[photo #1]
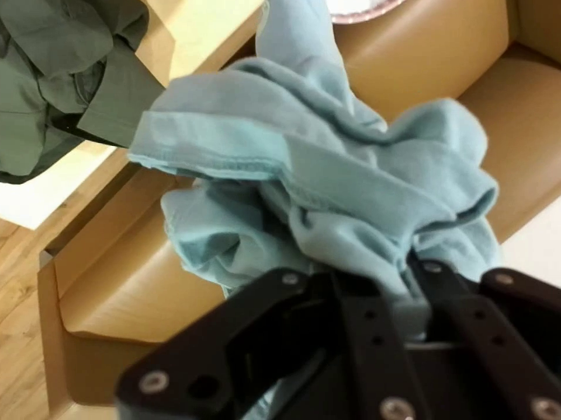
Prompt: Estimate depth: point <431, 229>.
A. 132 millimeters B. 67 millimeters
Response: A

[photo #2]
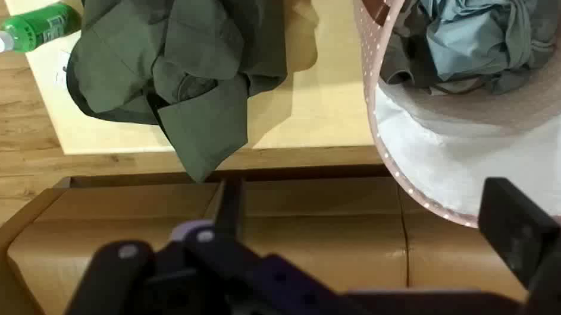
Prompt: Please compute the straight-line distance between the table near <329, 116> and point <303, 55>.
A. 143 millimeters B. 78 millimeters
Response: A

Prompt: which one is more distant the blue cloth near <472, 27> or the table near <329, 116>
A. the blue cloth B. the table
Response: B

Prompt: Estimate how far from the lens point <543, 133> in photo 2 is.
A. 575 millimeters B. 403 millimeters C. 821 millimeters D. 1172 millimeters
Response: A

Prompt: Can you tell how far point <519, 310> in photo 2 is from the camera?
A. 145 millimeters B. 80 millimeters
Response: B

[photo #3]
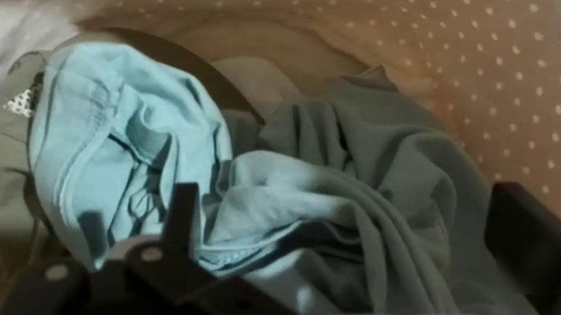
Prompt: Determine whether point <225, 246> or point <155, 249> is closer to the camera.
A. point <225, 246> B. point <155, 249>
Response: B

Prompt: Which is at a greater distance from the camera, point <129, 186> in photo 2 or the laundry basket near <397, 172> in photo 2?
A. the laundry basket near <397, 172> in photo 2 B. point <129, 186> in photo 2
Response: B

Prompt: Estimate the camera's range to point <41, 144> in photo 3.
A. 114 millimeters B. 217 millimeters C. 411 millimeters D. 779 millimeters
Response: B

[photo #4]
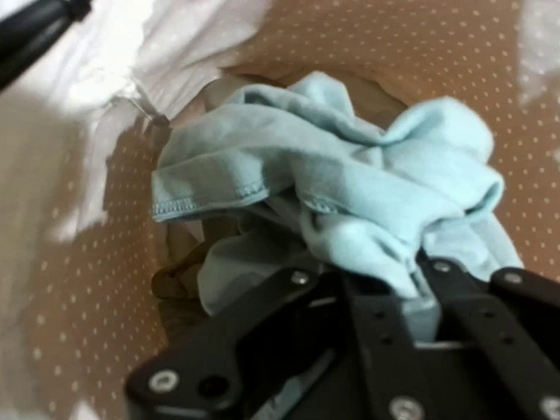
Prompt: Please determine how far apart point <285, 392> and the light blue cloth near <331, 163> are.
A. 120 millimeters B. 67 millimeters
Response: B

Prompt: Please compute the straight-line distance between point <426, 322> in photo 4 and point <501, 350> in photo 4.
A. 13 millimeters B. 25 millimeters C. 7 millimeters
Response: B

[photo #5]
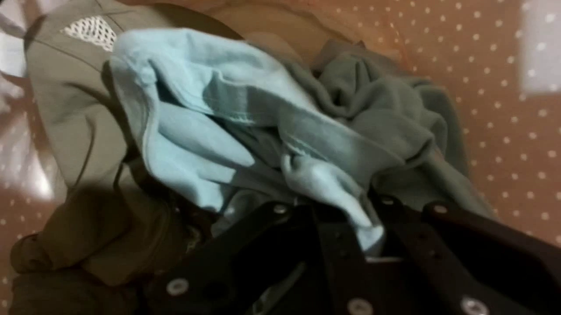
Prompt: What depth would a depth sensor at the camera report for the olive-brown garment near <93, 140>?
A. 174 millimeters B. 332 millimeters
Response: A

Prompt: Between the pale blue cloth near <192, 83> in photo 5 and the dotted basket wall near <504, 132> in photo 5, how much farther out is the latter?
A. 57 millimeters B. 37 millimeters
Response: A

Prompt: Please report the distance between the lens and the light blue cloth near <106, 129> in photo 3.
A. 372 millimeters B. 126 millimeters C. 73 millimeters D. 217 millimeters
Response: D

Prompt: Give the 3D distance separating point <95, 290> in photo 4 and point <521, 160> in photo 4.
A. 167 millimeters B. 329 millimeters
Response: B

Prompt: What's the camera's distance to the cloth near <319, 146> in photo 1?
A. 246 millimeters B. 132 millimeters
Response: B

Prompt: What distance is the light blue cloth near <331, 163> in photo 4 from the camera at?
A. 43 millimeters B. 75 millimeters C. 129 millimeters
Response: C

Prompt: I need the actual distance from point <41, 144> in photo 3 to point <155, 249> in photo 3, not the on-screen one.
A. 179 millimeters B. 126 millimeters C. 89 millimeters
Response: B

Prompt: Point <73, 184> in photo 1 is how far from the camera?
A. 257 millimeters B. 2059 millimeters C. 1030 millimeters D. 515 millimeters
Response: C

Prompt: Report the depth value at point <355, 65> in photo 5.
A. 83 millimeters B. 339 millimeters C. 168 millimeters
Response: C

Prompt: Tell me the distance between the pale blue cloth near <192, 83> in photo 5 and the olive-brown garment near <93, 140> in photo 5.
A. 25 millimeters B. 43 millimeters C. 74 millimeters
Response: C

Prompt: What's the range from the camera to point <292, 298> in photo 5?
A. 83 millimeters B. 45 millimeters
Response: A

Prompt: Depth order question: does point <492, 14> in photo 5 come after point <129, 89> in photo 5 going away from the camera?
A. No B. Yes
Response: B

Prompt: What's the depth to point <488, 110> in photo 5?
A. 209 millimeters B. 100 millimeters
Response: A

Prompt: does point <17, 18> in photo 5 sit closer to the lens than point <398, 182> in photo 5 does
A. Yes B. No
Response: B

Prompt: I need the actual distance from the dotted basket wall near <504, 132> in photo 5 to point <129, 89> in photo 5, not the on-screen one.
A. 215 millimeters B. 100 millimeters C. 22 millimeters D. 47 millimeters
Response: A

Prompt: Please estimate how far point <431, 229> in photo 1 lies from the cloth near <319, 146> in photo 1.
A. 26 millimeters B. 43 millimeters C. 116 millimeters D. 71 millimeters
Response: B

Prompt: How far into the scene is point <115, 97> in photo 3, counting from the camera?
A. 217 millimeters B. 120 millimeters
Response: A

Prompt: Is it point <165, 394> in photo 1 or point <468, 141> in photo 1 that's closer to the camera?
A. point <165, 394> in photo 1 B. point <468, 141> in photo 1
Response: A

